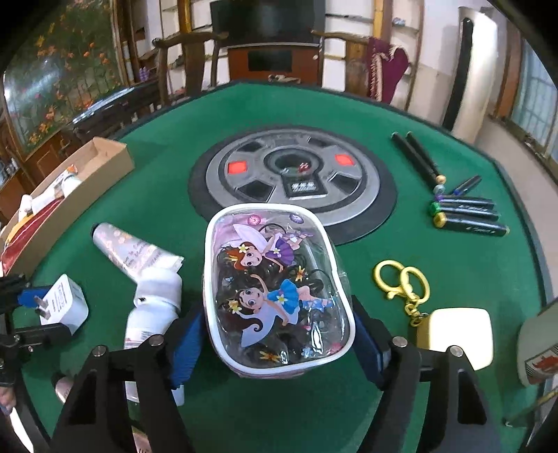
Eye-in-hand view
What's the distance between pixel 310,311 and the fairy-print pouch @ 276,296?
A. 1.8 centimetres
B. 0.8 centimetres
A
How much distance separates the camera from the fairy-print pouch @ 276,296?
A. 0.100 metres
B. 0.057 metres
A
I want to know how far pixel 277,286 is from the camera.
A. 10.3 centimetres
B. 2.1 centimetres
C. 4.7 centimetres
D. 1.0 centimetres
A
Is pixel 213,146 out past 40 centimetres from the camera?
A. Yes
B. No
B
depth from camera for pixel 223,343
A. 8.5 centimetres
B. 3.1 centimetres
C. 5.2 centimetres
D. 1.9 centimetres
A
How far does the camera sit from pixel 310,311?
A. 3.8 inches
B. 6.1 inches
A
